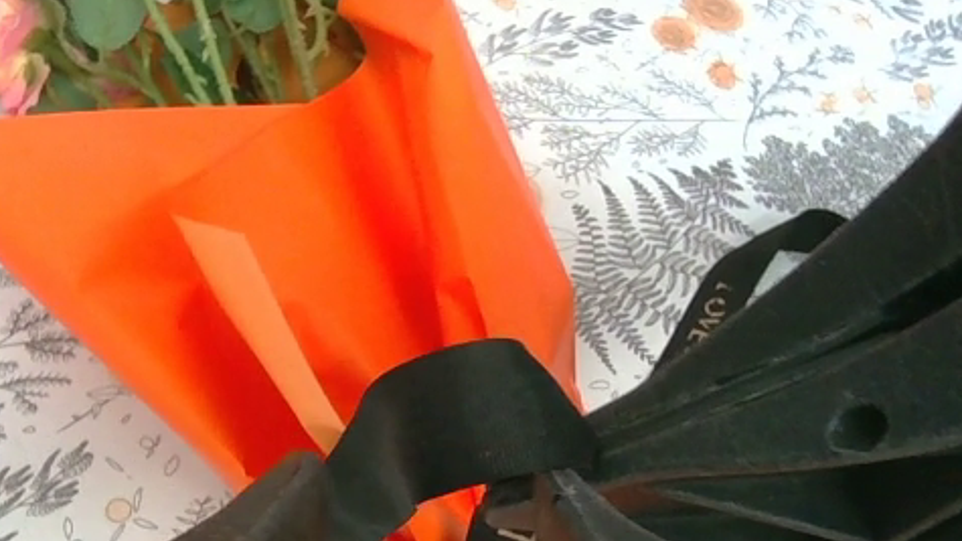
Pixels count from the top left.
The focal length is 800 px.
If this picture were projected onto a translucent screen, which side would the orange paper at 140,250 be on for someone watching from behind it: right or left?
Right
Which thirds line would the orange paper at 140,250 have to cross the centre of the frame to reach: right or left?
Right
